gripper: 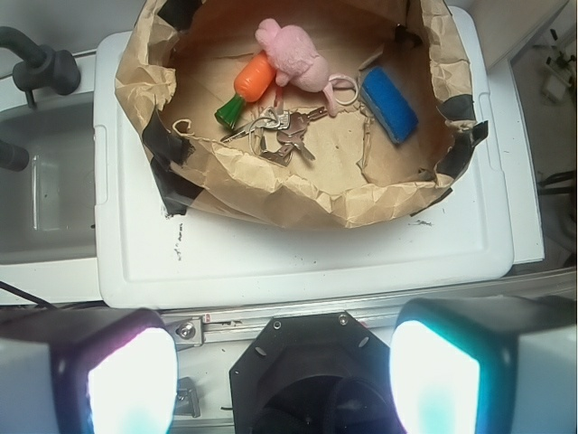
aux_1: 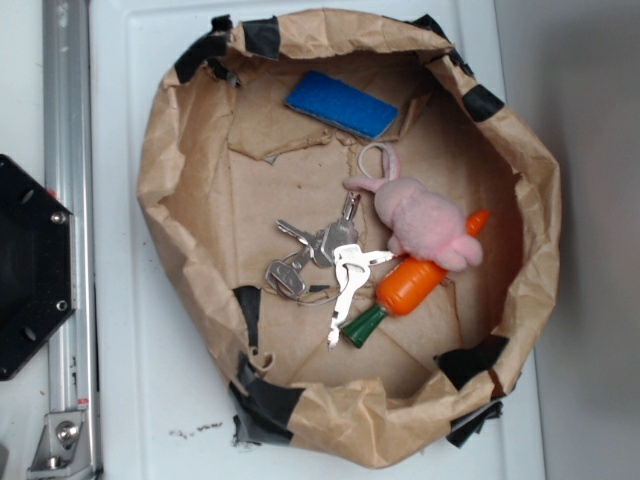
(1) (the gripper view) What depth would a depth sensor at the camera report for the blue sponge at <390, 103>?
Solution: That's 27.4 cm.
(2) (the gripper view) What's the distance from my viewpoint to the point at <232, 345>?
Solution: Roughly 29.0 cm from the viewpoint.
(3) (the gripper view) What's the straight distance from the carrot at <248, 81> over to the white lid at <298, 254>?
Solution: Around 17.0 cm, point to point.
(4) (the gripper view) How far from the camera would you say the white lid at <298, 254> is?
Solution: Roughly 28.7 cm from the viewpoint.
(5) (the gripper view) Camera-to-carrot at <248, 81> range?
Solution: Close to 27.7 cm.
